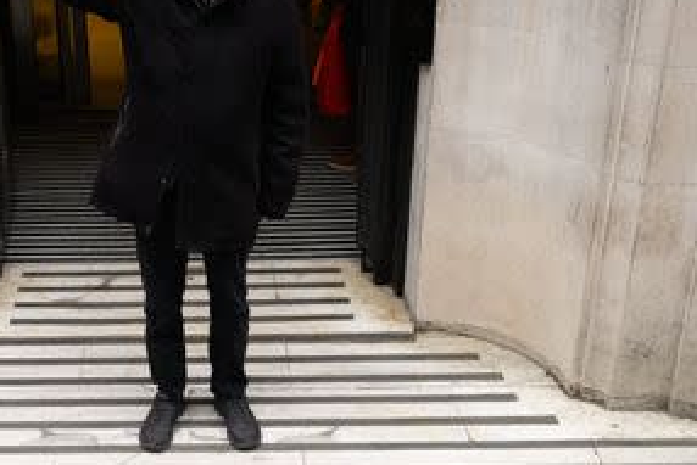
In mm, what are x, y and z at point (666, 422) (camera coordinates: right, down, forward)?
(1136, 688, 4320)

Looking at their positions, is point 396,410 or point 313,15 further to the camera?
point 313,15

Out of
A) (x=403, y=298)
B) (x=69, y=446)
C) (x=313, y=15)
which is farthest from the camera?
(x=313, y=15)

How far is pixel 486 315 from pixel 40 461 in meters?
1.87

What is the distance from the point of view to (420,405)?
4.32 metres

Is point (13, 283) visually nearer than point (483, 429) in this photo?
No

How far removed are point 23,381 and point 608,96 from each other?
2.39m

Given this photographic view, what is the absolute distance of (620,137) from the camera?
402 cm

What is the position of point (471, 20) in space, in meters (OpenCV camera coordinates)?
(0.44, -0.77, 4.23)

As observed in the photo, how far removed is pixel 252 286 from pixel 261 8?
182cm

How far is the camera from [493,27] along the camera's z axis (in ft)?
13.8

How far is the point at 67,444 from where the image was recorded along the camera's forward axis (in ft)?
13.0

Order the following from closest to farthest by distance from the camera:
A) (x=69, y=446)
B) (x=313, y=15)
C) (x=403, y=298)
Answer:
(x=69, y=446), (x=403, y=298), (x=313, y=15)

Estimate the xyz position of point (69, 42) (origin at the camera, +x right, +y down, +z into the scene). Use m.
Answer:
(-1.67, -1.14, 6.65)

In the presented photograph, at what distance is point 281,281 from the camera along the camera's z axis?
5.09 m

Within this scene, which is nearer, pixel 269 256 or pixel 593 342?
pixel 593 342

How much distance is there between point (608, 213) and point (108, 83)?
4018 mm

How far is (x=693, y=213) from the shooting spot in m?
4.04

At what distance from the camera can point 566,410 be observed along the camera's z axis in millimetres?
4353

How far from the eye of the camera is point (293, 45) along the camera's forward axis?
3.56m

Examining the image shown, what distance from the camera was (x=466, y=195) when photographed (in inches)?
178

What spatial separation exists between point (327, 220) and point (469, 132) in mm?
1408

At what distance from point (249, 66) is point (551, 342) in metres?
1.74
